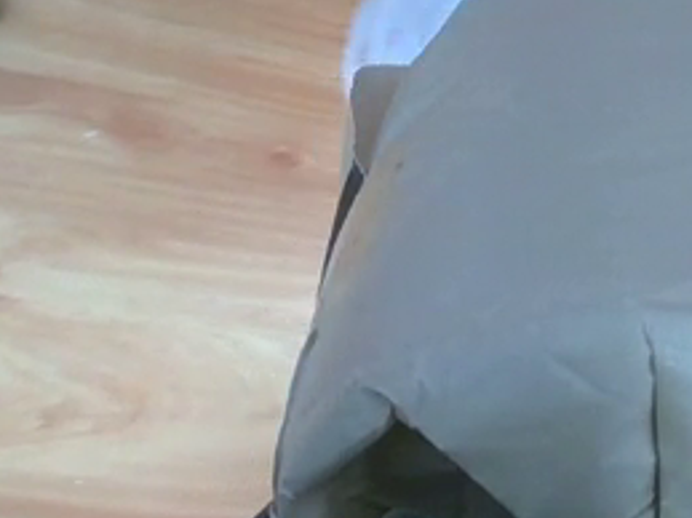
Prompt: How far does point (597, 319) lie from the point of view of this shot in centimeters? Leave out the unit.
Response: 8.8

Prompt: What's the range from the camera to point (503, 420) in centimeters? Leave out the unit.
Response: 9.0

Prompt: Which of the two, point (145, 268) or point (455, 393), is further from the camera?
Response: point (145, 268)

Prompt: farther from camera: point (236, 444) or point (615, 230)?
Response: point (236, 444)

